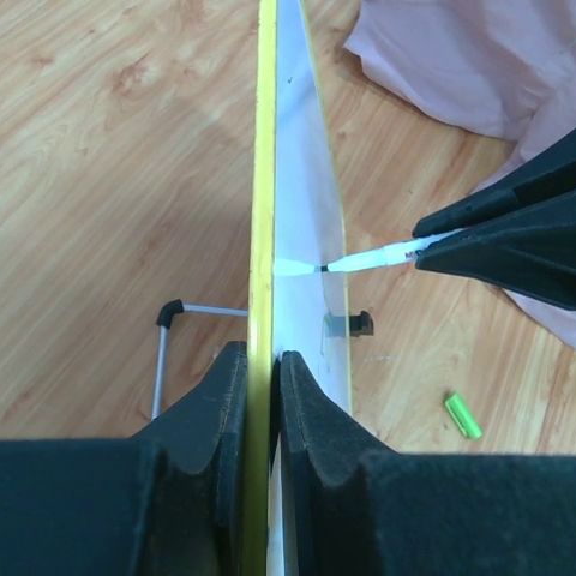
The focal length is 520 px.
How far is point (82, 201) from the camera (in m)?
0.404
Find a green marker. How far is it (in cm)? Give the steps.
Location: (456, 407)
Edge pixels: (449, 396), (476, 438)
Size in the image = √((476 - 449)² + (438 - 396)²) = 50 px
True size ≈ 4.1 cm
Depth = focal length × true size / size in the image = 520 × 4.1 / 50 = 42.6 cm
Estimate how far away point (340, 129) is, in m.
0.514
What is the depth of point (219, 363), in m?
0.124
